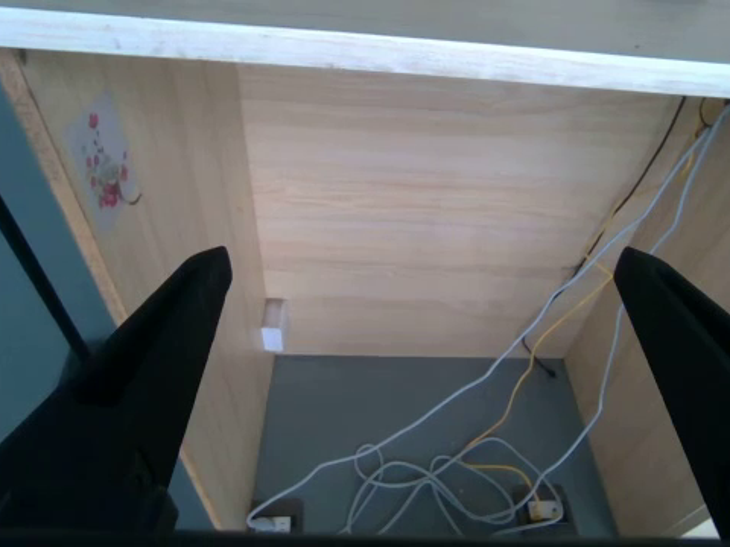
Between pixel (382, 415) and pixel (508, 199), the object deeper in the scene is pixel (382, 415).
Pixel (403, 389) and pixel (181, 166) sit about 0.866 meters from each other.
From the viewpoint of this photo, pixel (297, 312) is 1.153 meters away.
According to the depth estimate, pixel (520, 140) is 0.865 meters from the camera.
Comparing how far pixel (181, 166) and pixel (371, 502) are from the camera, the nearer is pixel (181, 166).
